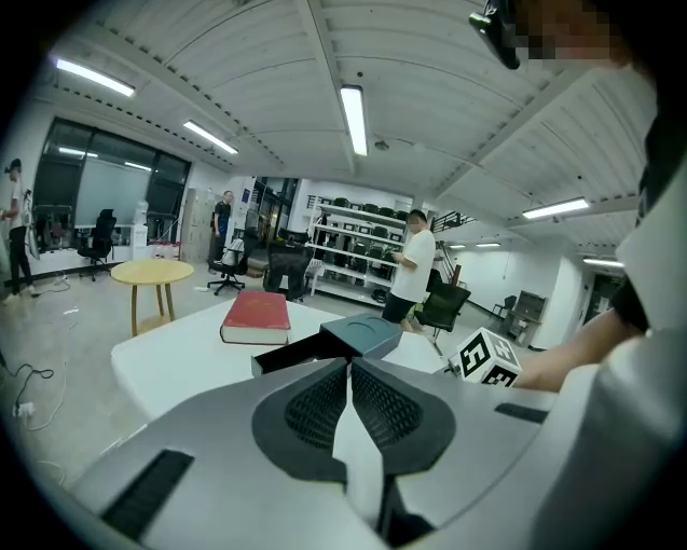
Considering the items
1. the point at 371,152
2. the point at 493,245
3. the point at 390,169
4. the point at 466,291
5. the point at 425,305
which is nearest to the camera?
the point at 466,291

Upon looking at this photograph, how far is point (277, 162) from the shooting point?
10.969 ft

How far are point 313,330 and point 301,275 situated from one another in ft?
4.751

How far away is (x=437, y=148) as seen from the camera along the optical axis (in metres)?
1.838

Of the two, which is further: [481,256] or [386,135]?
[481,256]

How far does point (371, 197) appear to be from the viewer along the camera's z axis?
562.9cm

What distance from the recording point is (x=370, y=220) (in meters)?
3.425

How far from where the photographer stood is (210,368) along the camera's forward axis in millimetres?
250

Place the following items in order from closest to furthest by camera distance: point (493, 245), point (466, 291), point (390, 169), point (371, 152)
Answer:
point (466, 291), point (371, 152), point (390, 169), point (493, 245)

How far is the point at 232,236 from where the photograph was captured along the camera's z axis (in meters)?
4.382

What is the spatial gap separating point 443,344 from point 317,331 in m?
2.581

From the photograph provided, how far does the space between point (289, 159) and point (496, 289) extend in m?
6.870

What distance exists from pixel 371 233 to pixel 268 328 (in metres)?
3.067

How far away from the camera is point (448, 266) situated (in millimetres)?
5518

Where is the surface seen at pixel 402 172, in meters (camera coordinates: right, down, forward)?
(1.178, -2.076, 2.855)

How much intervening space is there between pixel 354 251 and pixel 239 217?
425.4cm

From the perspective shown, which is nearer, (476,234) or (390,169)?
(390,169)

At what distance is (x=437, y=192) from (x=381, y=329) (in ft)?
12.068

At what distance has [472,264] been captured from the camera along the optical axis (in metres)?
5.141

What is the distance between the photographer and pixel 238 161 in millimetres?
3481

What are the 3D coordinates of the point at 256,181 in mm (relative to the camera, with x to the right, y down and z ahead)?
(-3159, -3376, 5062)

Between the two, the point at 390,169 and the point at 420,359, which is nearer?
the point at 420,359

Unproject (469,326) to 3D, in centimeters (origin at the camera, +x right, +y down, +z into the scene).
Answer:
(302.1, 122.6, 322.3)
